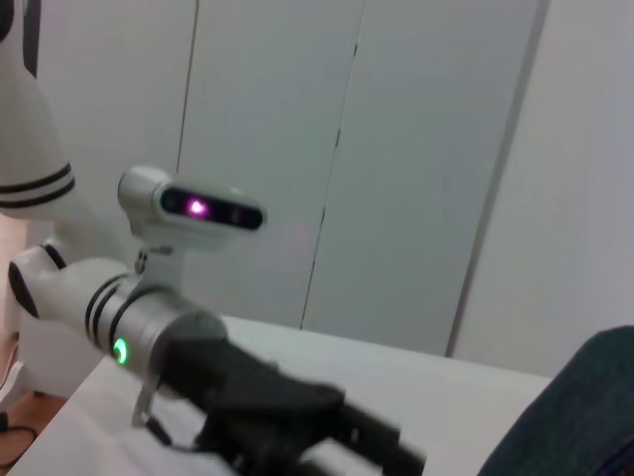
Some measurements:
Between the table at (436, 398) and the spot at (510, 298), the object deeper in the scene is the spot at (510, 298).
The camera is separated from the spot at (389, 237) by 1388 mm.
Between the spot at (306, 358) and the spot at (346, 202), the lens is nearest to the spot at (306, 358).
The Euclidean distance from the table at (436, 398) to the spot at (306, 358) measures 148 mm.
